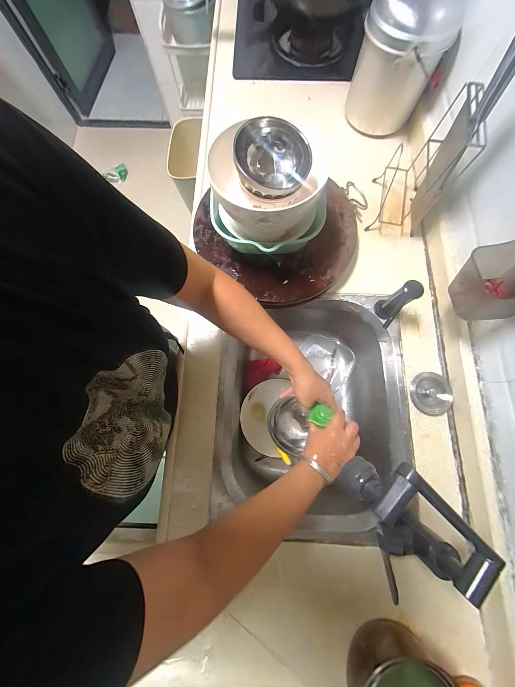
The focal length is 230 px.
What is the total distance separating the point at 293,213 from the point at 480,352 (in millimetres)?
449

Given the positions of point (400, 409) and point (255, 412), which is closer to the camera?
point (400, 409)

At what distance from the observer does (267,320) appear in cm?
37.4

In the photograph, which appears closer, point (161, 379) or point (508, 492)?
point (161, 379)

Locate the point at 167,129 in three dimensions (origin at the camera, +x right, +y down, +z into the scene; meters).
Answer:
(-0.752, -1.787, 1.952)

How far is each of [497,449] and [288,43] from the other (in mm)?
1298

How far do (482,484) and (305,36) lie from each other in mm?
1263

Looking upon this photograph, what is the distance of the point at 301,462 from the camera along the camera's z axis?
39.3 centimetres

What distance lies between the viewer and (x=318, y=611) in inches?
15.96

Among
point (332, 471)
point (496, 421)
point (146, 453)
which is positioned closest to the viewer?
point (146, 453)

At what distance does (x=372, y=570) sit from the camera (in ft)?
1.377

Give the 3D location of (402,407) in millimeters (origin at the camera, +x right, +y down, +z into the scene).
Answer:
(309, 136, 496)

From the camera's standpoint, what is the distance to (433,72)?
0.558m

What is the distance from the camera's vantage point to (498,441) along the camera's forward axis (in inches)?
16.41

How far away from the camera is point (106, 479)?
21.0 cm

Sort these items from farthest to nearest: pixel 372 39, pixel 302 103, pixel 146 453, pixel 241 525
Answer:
pixel 302 103 > pixel 372 39 > pixel 241 525 > pixel 146 453

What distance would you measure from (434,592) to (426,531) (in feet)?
0.415

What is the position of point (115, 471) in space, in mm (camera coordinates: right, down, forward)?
(-134, 121, 222)

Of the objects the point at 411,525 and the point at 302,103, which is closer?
the point at 411,525

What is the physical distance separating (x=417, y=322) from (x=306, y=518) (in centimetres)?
47.9

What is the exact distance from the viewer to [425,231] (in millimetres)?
587

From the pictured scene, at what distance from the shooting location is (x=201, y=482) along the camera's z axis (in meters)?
0.463

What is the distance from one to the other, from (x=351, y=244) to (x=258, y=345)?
345 mm
